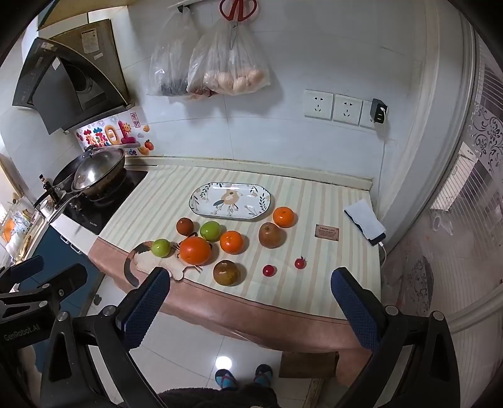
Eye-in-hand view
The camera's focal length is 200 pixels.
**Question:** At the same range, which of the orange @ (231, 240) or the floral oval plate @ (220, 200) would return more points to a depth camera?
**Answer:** the floral oval plate

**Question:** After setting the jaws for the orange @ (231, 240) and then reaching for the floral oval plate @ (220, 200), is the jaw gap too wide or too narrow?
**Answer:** too narrow

